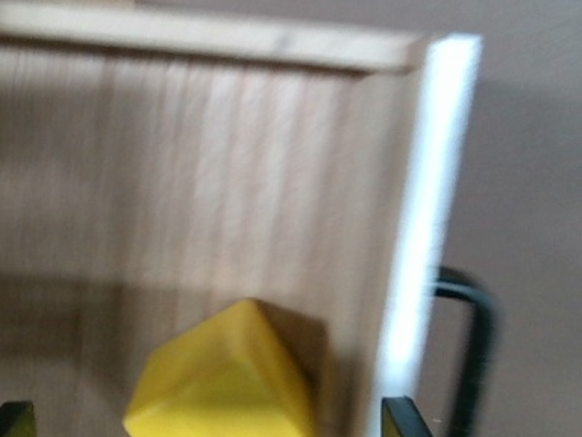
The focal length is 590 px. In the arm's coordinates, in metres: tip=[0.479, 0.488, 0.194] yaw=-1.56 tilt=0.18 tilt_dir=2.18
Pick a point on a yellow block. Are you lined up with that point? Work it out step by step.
Yellow block: at (226, 413)
Going straight down, the gripper lands at: (213, 396)
Offset right in the image: about 0.004 m
Offset up in the image: about -0.005 m
Image right, in the arm's axes = (cos(yaw), sin(yaw)) = (cos(-1.56), sin(-1.56)) = (0.011, -1.000)
Image up, in the arm's axes = (-sin(yaw), cos(yaw)) = (1.000, 0.011)
Move = offset right * image right + offset up * image up = 0.004 * (0.011, -1.000) + (-0.005) * (1.000, 0.011) = (-0.005, -0.004) m
New position = tip + move = (0.479, 0.488) + (-0.005, -0.004) = (0.474, 0.484) m
Distance to move = sqrt((-0.005)^2 + (-0.004)^2) = 0.006 m
Lined up (within 0.02 m)? 0.006 < 0.02, so yes
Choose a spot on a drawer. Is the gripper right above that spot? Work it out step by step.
Drawer: at (138, 193)
Going straight down, the gripper lands at: (213, 396)
Offset right in the image: about -0.033 m
Offset up in the image: about 0.051 m
Image right, in the arm's axes = (cos(yaw), sin(yaw)) = (cos(-1.56), sin(-1.56)) = (0.011, -1.000)
Image up, in the arm's axes = (-sin(yaw), cos(yaw)) = (1.000, 0.011)
Move = offset right * image right + offset up * image up = -0.033 * (0.011, -1.000) + 0.051 * (1.000, 0.011) = (0.051, 0.034) m
New position = tip + move = (0.479, 0.488) + (0.051, 0.034) = (0.530, 0.522) m
Distance to move = sqrt(0.051^2 + 0.034^2) = 0.061 m
Lined up (within 0.02 m)? 0.061 >= 0.02, so no
